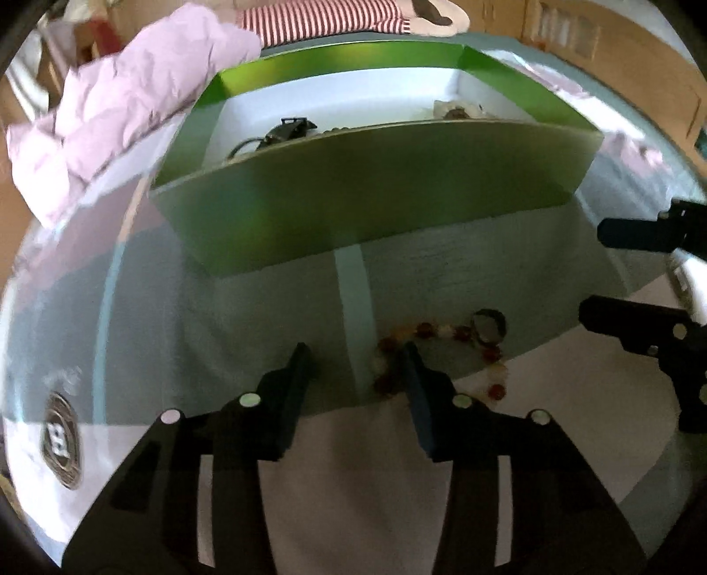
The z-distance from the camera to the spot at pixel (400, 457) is 9.7 cm.
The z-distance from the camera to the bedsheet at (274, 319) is 13.3 cm.
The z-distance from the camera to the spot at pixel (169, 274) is 15.1 cm.
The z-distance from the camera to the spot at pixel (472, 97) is 22.7 cm.
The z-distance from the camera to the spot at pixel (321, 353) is 12.3 cm.
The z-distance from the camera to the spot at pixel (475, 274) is 13.9 cm.
